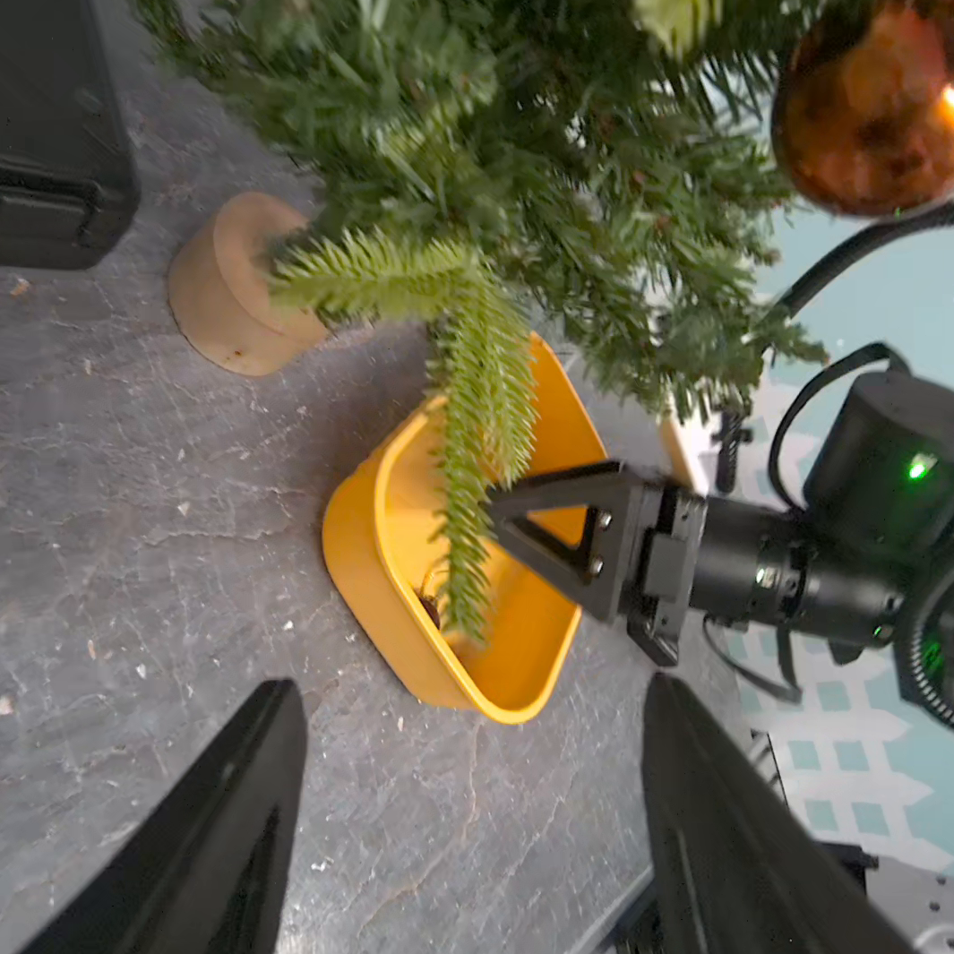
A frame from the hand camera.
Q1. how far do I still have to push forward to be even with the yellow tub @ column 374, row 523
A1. Approx. 6.9 in.

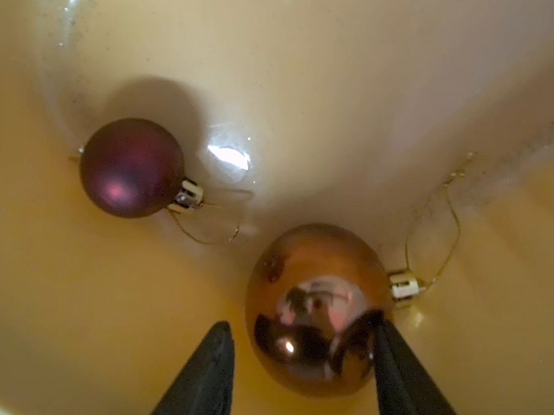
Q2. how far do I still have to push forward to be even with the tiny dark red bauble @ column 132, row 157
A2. Approx. 1.3 in.

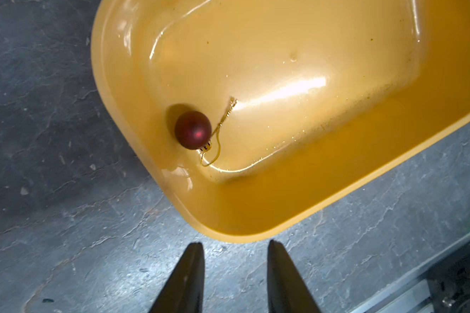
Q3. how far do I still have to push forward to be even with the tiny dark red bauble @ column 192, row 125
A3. Approx. 3.8 in.

